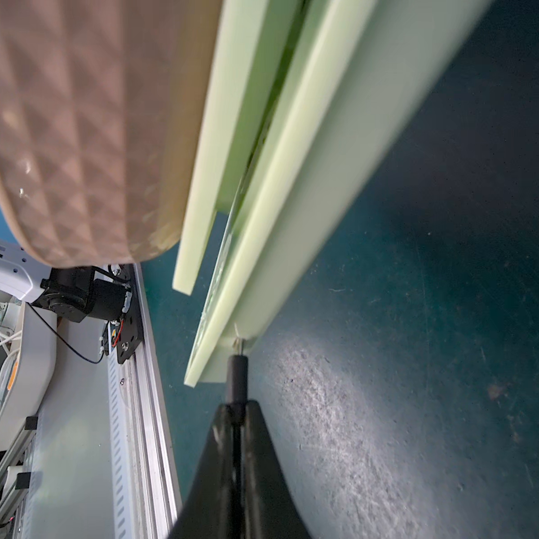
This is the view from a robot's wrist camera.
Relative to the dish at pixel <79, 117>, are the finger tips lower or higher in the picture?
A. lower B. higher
A
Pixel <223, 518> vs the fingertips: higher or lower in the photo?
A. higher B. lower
B
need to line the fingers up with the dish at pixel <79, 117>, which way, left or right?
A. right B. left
B
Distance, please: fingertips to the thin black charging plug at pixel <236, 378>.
15 millimeters
